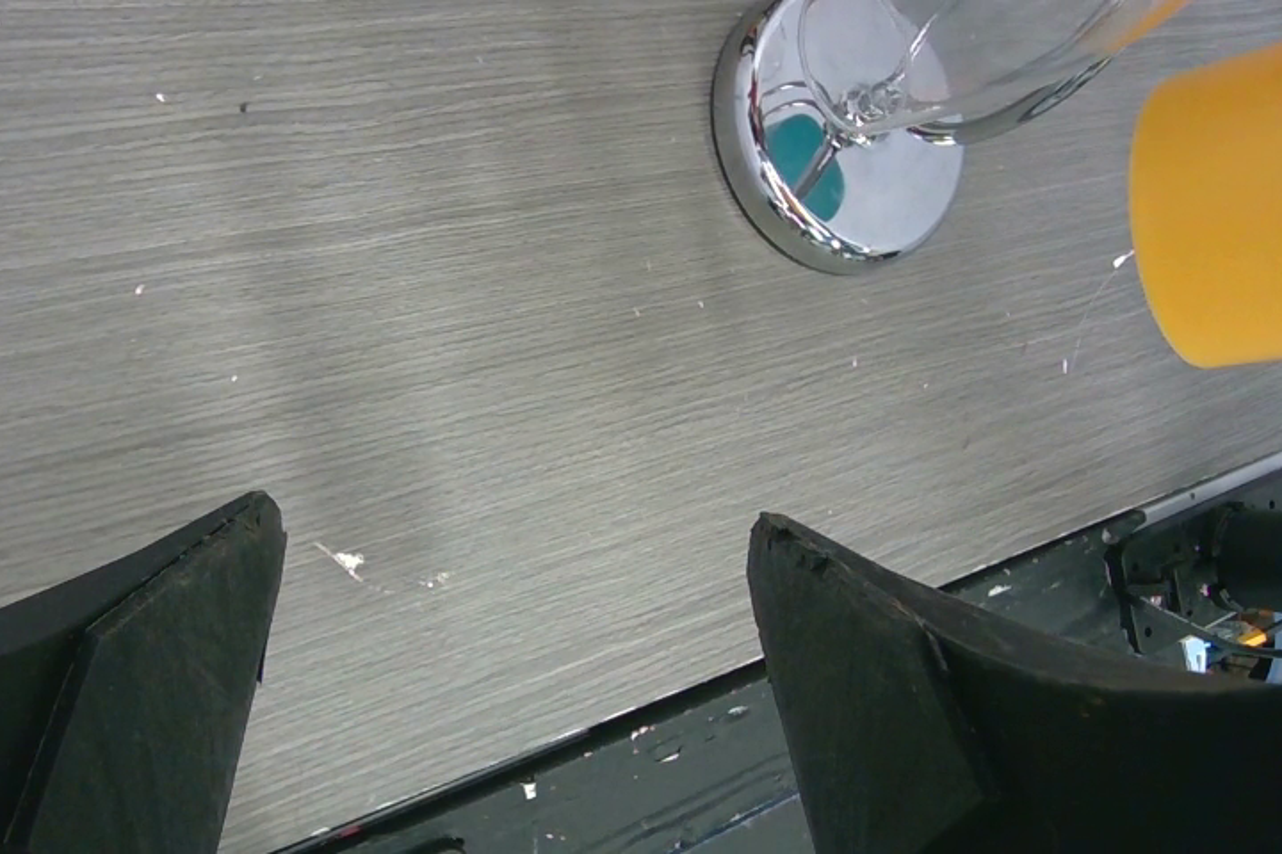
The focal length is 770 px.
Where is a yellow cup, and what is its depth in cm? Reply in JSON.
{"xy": [1213, 123], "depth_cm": 18.4}
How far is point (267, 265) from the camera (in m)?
0.297
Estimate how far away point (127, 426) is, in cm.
27.8
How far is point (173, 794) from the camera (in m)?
0.101
